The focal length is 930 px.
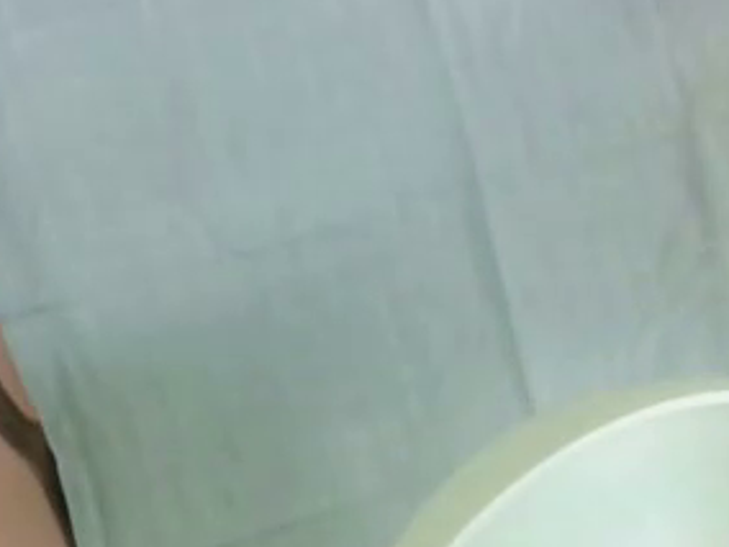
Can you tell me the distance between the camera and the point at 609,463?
0.505 ft

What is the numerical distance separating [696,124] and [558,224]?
0.254 feet

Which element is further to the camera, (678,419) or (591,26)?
(591,26)

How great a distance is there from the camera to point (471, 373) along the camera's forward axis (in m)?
0.38

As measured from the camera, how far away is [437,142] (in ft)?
1.21

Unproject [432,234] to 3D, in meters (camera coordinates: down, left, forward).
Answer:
(-0.015, -0.027, 0.368)

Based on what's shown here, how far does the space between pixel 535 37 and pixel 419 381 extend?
149 millimetres

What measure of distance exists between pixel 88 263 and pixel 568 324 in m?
0.20

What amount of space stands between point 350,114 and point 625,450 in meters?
0.23

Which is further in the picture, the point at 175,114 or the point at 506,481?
the point at 175,114

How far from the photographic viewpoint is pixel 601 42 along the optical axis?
0.38 meters

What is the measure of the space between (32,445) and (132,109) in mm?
138

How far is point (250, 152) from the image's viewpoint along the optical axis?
0.35m

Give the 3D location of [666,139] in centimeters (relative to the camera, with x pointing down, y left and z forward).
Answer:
(-5.8, -12.8, 38.2)

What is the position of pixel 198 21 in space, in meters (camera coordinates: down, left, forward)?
(-0.098, 0.062, 0.347)

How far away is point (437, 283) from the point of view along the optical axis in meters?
0.37

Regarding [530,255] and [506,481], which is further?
[530,255]

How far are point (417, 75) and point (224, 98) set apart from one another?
0.251 ft

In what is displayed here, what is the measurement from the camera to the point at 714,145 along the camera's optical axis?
38.4 centimetres

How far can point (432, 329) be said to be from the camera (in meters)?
0.37

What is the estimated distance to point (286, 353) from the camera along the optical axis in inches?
14.26
